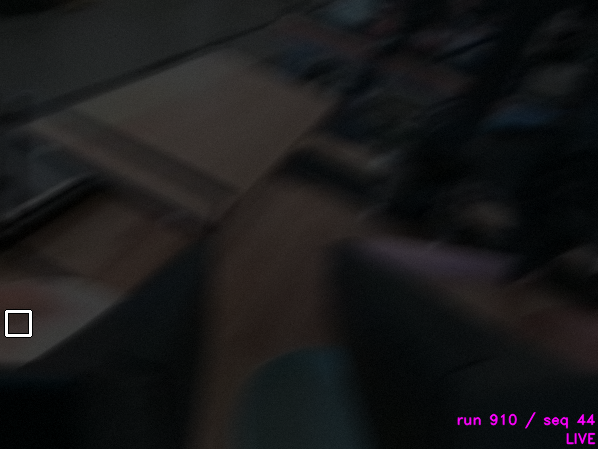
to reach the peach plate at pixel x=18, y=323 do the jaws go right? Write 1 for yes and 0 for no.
0

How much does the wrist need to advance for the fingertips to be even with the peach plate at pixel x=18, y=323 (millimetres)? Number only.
285

